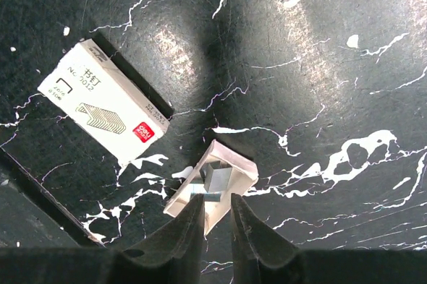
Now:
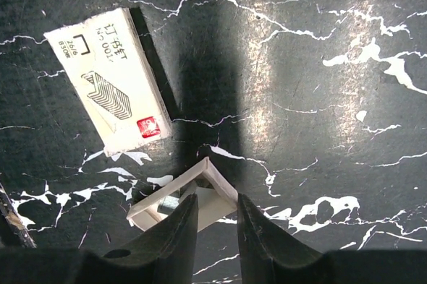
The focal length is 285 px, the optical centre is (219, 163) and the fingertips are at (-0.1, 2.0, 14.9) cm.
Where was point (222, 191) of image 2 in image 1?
[237, 168]
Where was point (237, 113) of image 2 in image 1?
[222, 89]
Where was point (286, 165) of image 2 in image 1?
[293, 122]
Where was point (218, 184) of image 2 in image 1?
[230, 163]
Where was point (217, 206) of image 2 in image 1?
[241, 181]
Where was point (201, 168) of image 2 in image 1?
[208, 152]
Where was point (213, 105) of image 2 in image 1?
[197, 91]
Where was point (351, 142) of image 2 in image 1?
[354, 73]
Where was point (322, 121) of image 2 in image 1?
[311, 64]
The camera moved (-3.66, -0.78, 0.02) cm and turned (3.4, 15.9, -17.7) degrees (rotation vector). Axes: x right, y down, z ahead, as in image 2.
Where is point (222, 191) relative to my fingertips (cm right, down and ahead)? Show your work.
In image 1: (237, 168)
Lens distortion: small
Without the rotation = (237, 168) rotated by (-3.4, -15.9, 17.7) degrees = (153, 178)
Shift in x = 153 - 222 = -69 px
Pixels from centre = 153 - 219 = -66 px
Depth = (focal length * move right - pixels from centre * move ahead) / shift = (285 * (-3.66) - (-66) * 0.02) / (-69) = (-1043.1 - (-1.32)) / (-69) = -1041.78 / (-69) = 15.1 cm
Right of the camera = (x - centre x) * depth / focal length = (222 - 219) * 15.1 / 285 = 0.2 cm
Down from the camera = (y - centre y) * depth / focal length = (191 - 163) * 15.1 / 285 = 1.5 cm
From the fingertips = (right, down, depth) - fingertips = (0.2, 1.5, 15.1) - (-0.1, 2.0, 14.9) = (0.3, -0.5, 0.2) cm
Would closing now pinch that exact spot? yes
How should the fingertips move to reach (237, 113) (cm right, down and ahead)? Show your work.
In image 1: (222, 89)
Lens distortion: small
Without the rotation = (222, 89) rotated by (-3.4, -15.9, 17.7) degrees = (163, 97)
Shift in x = 163 - 237 = -74 px
Pixels from centre = 163 - 219 = -56 px
Depth = (focal length * move right - pixels from centre * move ahead) / shift = (285 * (-3.66) - (-56) * 0.02) / (-74) = (-1043.1 - (-1.12)) / (-74) = -1041.98 / (-74) = 14.1 cm
Right of the camera = (x - centre x) * depth / focal length = (237 - 219) * 14.1 / 285 = 0.9 cm
Down from the camera = (y - centre y) * depth / focal length = (113 - 163) * 14.1 / 285 = -2.5 cm
From the fingertips = (right, down, depth) - fingertips = (0.9, -2.5, 14.1) - (-0.1, 2.0, 14.9) = (1.0, -4.5, -0.8) cm
Would closing now pinch that exact spot? no
